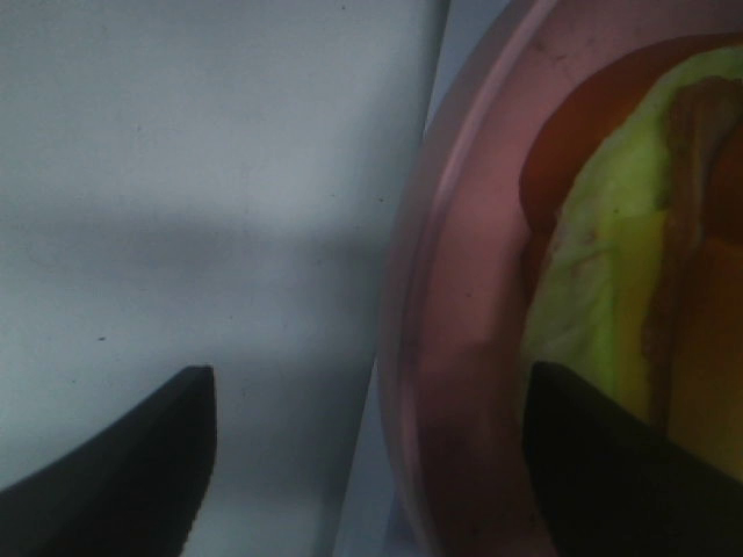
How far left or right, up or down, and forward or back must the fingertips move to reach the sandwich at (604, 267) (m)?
Right: 0.051 meters, then up: 0.024 meters, then forward: 0.016 meters.
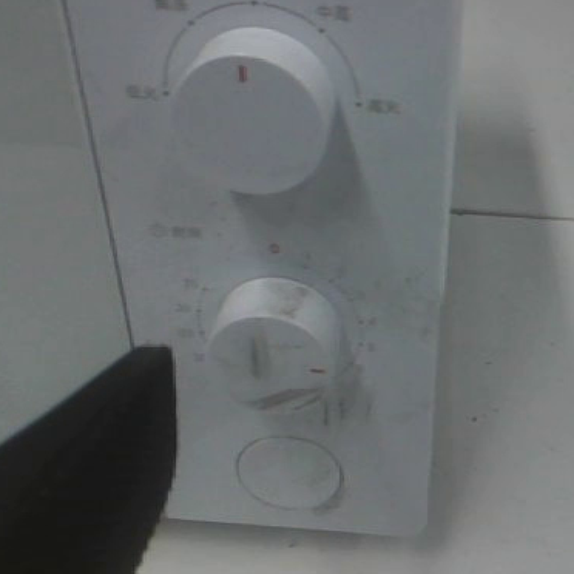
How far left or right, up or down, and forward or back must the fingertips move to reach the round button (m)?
Left: 0.036 meters, then down: 0.106 meters, then forward: 0.110 meters.
